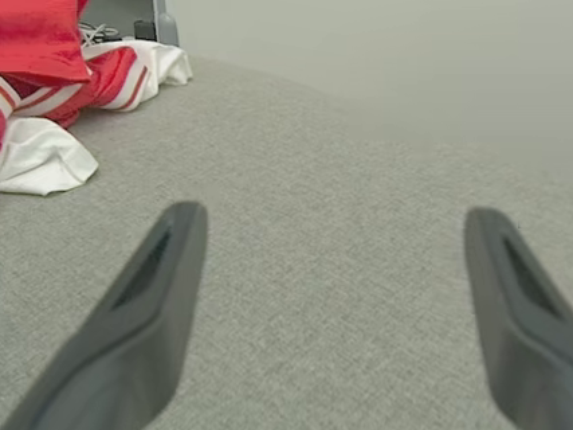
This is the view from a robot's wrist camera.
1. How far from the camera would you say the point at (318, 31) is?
Approximately 34 in.
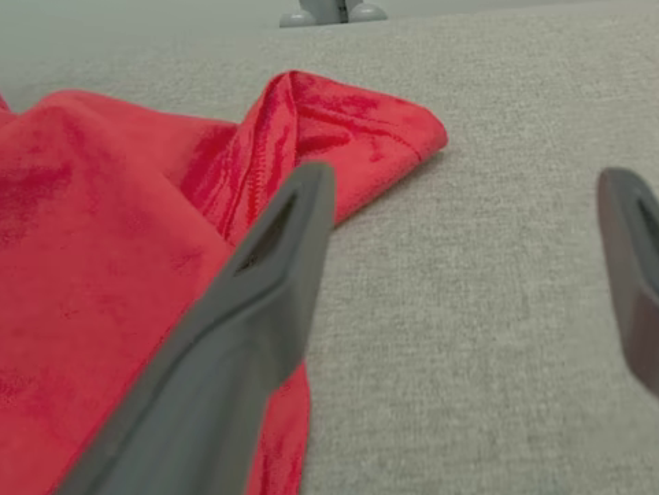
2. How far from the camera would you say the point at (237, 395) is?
Approximately 3 in.
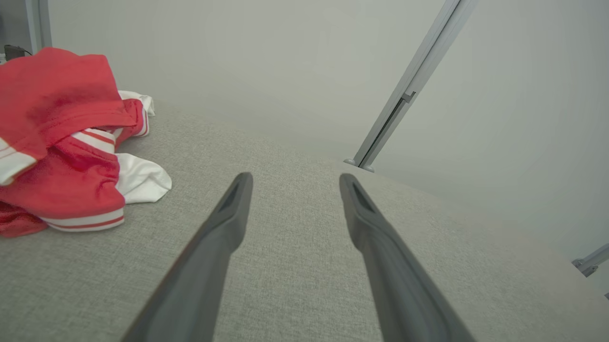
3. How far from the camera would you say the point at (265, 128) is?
Approximately 28 in.
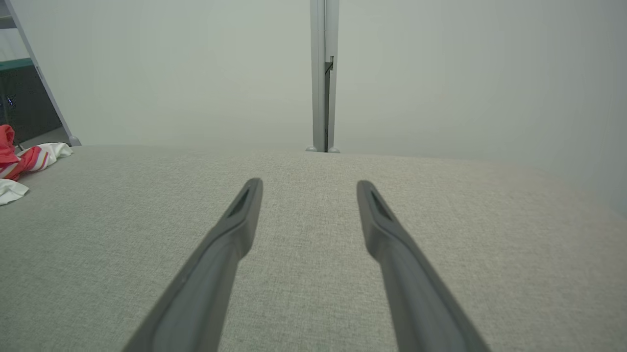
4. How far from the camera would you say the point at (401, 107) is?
Approximately 25 in.
